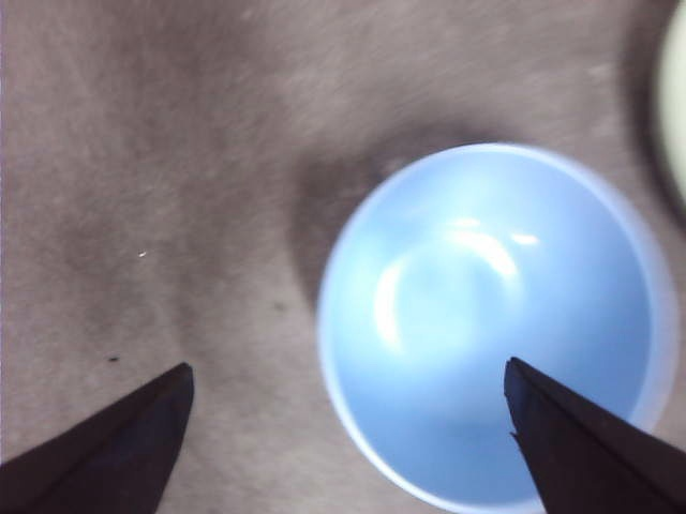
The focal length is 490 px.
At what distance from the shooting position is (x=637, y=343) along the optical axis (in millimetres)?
199

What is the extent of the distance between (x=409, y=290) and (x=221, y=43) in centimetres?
14.0

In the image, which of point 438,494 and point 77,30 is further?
point 77,30

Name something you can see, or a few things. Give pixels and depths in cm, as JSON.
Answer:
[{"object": "bowl", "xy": [488, 322], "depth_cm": 22.9}]

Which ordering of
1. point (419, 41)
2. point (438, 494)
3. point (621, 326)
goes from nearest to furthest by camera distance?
point (438, 494)
point (621, 326)
point (419, 41)

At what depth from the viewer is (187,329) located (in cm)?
21.3

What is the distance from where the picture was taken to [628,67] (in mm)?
250

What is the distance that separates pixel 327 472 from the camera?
0.222 m

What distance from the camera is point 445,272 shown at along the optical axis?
0.741 ft

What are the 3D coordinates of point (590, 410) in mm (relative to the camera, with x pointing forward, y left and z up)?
(93, -45, -29)

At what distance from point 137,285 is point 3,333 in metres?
0.056

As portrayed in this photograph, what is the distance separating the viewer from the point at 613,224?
0.634ft

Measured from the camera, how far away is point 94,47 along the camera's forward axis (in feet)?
0.688

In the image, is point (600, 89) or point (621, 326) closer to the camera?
point (621, 326)

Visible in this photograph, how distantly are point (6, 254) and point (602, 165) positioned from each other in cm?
27.7

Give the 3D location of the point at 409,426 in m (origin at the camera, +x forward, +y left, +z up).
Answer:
(0.202, -0.024, -0.070)

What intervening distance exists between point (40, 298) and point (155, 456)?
13.7 cm

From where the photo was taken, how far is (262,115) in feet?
0.721
